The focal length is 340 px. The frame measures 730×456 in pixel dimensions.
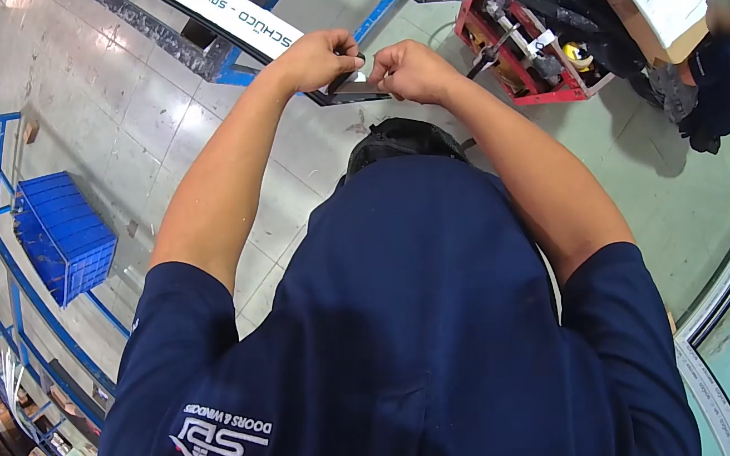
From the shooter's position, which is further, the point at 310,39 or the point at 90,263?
the point at 90,263

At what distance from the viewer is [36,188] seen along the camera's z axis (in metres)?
1.436

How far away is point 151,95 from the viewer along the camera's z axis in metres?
1.464

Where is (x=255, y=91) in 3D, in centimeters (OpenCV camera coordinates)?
(-12.0, -15.7, 35.2)

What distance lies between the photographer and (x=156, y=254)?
0.289m

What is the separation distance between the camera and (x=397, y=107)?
4.213 ft

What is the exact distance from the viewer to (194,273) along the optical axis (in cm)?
28.6

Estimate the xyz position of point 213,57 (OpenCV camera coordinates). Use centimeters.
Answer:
(-27.5, -32.9, 54.2)

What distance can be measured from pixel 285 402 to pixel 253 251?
1.519 metres

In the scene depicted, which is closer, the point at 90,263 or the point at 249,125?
the point at 249,125

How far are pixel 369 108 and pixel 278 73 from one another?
99.9 cm

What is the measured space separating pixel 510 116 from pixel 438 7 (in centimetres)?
114.4

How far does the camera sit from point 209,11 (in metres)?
0.467

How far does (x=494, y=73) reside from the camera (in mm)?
1094

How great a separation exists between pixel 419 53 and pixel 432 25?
3.345 ft

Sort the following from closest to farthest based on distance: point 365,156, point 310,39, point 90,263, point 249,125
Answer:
point 249,125 < point 310,39 < point 365,156 < point 90,263

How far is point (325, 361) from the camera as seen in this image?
184 millimetres

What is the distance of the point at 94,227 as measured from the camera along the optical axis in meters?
1.641

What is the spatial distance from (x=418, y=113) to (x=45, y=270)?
249.4cm

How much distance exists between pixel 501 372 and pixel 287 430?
0.381 feet

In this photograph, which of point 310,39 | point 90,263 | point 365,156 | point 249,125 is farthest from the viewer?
point 90,263

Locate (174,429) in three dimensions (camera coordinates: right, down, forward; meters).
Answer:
(-0.111, 0.123, 0.156)

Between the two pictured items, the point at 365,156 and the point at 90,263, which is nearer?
the point at 365,156
